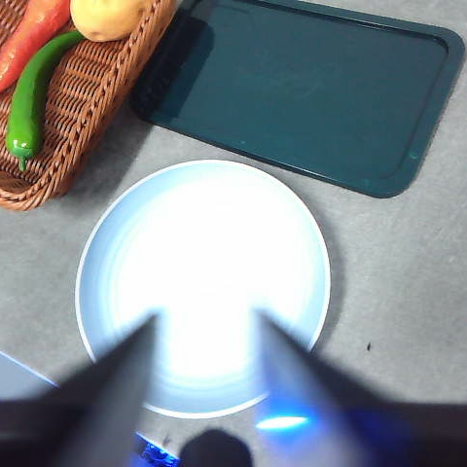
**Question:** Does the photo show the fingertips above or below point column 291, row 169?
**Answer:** below

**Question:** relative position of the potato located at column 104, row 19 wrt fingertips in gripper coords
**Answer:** 9.5 centimeters left, 10.7 centimeters up, 34.1 centimeters forward

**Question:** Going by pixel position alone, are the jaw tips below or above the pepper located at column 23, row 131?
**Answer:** below

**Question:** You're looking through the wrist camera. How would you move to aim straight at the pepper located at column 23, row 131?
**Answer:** 16.5 centimeters left, 1.3 centimeters up

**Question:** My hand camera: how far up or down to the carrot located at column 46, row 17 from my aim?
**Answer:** 11.3 centimeters up

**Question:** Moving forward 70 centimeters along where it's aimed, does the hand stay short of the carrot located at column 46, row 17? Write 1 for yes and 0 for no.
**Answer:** 0

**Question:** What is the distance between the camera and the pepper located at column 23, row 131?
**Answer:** 39.5 centimeters

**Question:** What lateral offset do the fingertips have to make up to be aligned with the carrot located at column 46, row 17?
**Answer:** 15.9 centimeters left

